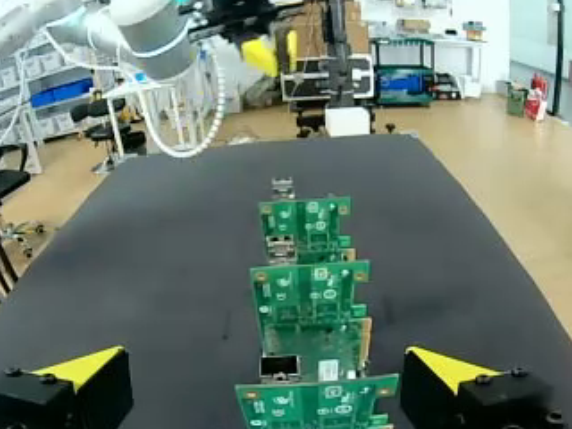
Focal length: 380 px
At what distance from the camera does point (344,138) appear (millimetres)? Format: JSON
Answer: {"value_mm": 799}
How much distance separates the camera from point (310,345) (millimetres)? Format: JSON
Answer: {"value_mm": 237}
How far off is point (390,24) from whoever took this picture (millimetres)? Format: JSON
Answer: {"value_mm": 3775}
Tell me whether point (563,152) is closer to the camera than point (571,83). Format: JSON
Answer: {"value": true}
